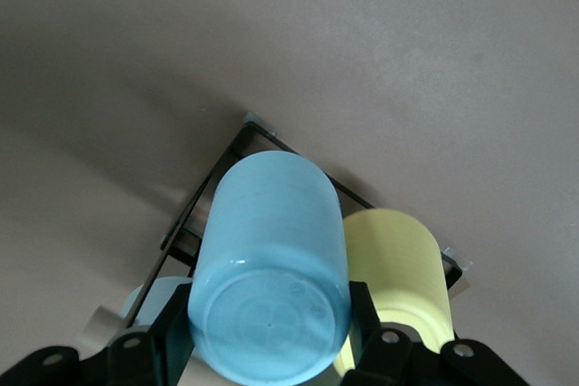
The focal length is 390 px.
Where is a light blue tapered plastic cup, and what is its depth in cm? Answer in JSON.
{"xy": [269, 304], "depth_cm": 12.9}
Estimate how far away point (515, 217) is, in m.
0.337
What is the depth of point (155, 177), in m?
0.313
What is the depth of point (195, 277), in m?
0.135
